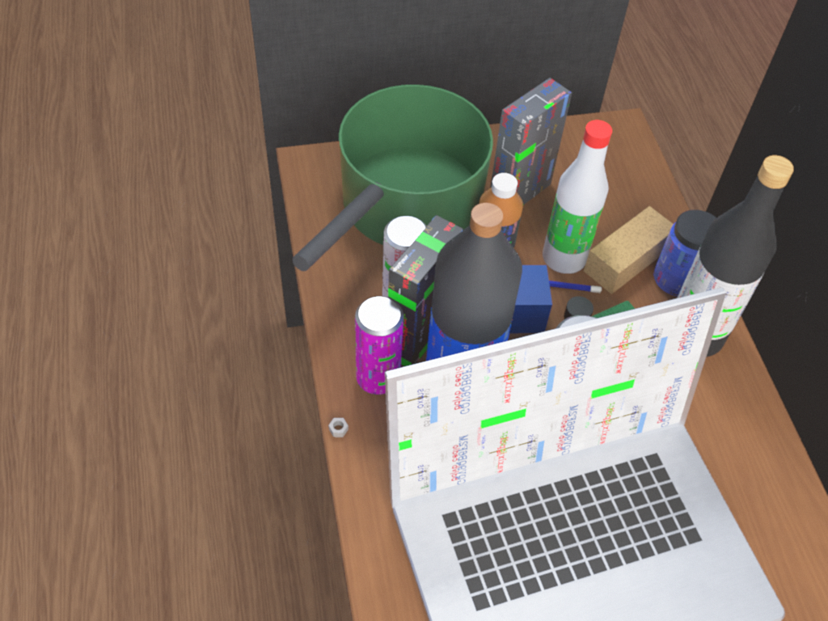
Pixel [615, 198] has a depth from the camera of one hundred thirty-five centimetres.
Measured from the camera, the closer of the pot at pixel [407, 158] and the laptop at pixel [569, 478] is the laptop.
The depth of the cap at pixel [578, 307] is one hundred twenty-one centimetres.
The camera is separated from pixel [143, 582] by one hundred sixty-seven centimetres.
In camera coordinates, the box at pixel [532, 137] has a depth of one hundred twenty-two centimetres.
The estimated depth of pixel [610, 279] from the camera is one hundred twenty-three centimetres.
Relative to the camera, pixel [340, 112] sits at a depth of one hundred fifty-five centimetres.
